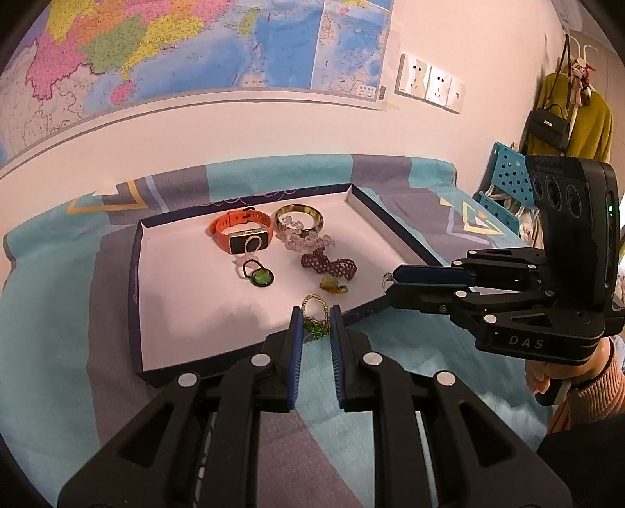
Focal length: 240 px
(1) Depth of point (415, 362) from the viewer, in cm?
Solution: Approx. 18.3 cm
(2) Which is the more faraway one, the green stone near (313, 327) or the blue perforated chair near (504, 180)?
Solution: The blue perforated chair
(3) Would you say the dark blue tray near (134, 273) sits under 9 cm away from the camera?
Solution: No
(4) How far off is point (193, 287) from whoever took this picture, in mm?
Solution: Approx. 206 mm
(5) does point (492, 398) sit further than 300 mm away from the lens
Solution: No
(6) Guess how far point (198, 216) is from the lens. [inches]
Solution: Approx. 10.2 in
